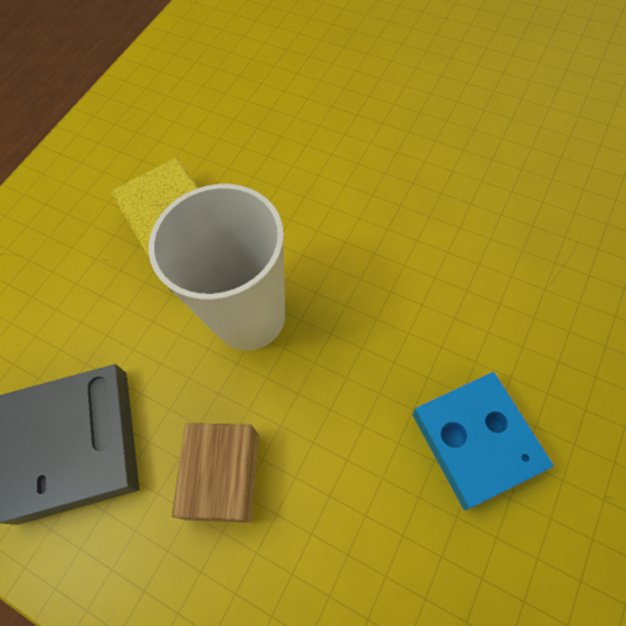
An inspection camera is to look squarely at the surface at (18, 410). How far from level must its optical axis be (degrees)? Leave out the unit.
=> 90
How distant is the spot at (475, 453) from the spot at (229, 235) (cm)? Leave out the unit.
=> 20.1
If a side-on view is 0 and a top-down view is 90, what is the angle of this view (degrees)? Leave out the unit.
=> 65
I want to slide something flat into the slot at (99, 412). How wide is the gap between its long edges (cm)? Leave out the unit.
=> 1.3
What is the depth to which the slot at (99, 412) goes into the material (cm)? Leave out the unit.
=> 0.4
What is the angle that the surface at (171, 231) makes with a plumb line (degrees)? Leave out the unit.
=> 6
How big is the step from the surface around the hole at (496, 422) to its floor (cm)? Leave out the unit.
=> 1.5
